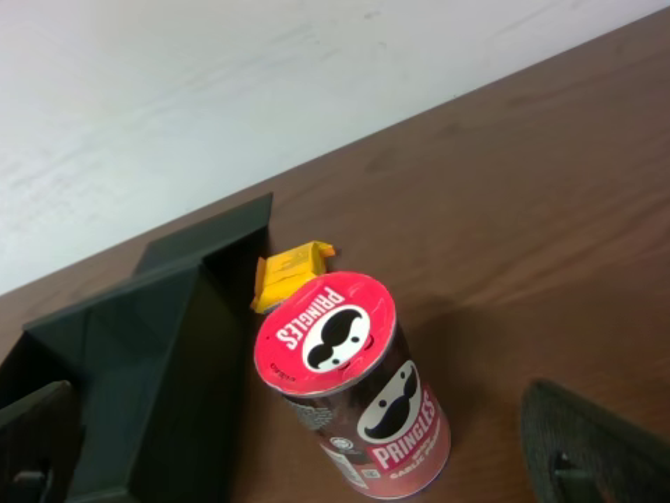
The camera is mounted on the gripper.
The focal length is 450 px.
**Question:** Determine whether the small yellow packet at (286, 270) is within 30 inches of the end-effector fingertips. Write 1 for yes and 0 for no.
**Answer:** 1

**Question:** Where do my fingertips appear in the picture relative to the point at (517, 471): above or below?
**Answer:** above

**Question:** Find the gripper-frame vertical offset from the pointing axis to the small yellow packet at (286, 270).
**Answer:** 4.4 inches down

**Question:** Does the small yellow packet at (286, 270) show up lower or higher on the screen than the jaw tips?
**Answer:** higher

